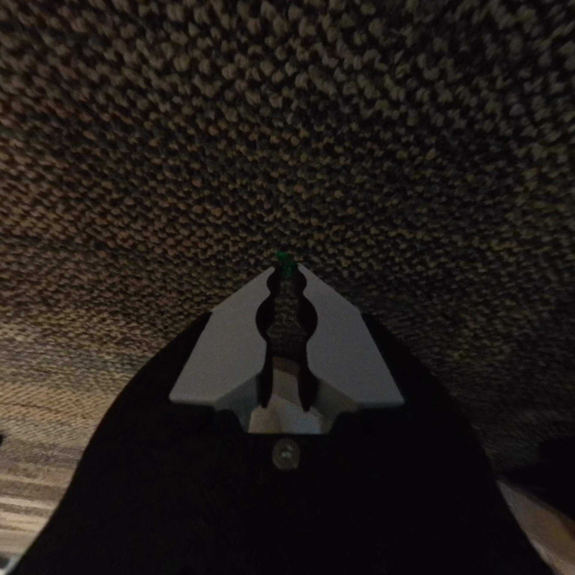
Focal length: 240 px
Between the carpet at (280, 124) and the point at (165, 356), the nearer to the camera turns out to be the point at (165, 356).
The distance separating the carpet at (280, 124) and the point at (195, 204) is roughly 60 millimetres.
The point at (481, 129) sits 114 millimetres from the camera.
The camera is separated from the point at (195, 204) by 133 millimetres.
